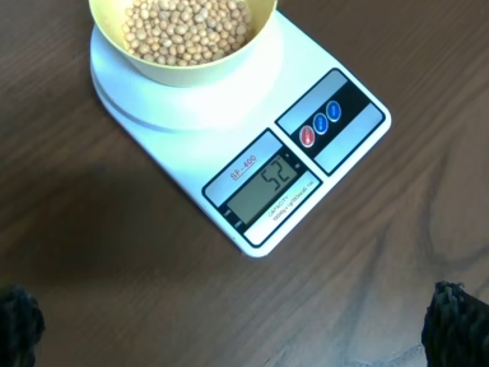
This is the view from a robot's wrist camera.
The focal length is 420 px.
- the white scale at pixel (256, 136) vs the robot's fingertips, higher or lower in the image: higher
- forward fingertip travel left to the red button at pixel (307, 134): 208 mm
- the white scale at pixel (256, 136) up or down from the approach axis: down
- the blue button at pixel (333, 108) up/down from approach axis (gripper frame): down 23 mm
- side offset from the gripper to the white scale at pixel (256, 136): right 15 mm
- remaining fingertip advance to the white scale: 203 mm
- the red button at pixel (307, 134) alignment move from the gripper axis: right 52 mm, down 37 mm
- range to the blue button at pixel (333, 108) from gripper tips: 234 mm
